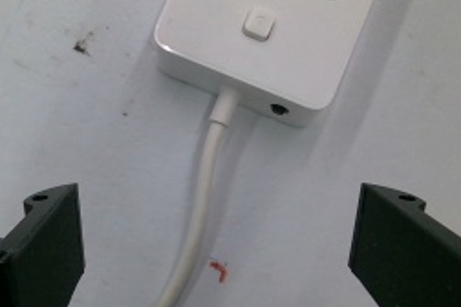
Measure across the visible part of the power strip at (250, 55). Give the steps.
True size: about 8.5 cm
Opposite edges: (161, 55), (350, 55)
Apparent size = 350 - 161 = 189 px
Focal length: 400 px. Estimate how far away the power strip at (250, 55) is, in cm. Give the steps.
Depth = focal length * true size / apparent size = 400 * 8.5 / 189 = 18.0 cm
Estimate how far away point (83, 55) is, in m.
0.208
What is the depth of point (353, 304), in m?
0.198
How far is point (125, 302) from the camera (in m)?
0.200
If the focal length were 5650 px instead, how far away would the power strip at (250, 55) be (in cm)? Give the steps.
Depth = focal length * true size / apparent size = 5650 * 8.5 / 189 = 254.1 cm
